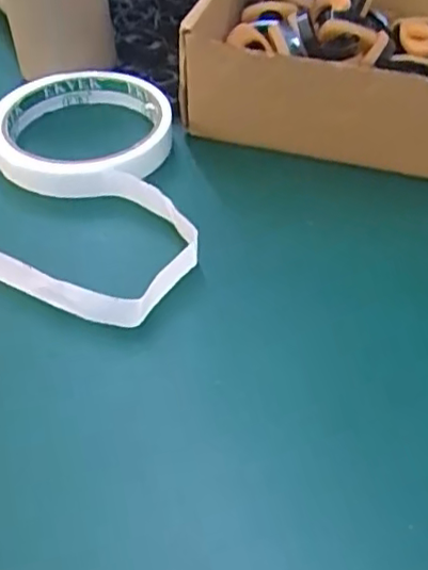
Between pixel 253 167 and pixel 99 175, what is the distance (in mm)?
81

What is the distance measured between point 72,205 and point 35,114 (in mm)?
79

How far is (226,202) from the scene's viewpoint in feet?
1.109

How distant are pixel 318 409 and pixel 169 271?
8.3cm

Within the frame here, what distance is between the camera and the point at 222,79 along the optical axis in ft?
1.054

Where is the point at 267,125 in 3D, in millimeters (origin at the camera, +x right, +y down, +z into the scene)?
(27, -80, 340)

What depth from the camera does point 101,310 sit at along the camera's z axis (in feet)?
0.860

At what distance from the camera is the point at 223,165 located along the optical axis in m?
0.351

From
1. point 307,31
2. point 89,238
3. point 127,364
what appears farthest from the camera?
point 307,31

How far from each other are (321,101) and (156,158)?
0.085 meters

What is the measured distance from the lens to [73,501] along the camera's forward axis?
28.8cm

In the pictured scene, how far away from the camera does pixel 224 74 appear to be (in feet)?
1.044

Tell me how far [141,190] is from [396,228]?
0.396ft

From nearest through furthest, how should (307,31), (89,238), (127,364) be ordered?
(127,364), (89,238), (307,31)

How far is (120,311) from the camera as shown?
0.860 ft

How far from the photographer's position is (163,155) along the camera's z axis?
34.5cm

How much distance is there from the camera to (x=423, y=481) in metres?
0.230

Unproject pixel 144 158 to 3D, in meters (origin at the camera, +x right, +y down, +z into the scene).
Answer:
(-0.034, -0.062, 0.328)

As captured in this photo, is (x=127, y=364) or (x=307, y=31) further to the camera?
(x=307, y=31)

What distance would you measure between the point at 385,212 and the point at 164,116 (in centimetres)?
12.1

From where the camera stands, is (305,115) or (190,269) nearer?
(190,269)

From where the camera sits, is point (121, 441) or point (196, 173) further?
point (196, 173)

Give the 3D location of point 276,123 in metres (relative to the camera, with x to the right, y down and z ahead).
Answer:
(0.031, -0.080, 0.337)
